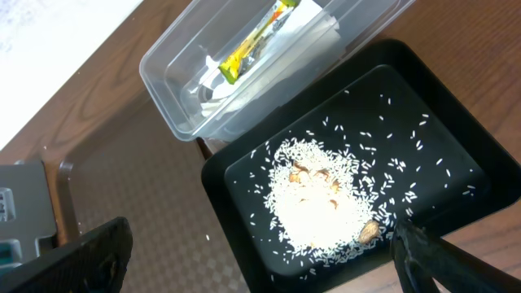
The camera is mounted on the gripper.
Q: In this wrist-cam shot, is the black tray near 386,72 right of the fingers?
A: Yes.
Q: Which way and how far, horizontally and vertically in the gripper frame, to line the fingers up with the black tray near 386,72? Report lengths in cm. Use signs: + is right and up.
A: [14.5, 2.2]
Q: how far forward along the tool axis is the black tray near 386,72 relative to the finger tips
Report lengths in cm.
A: 23.6
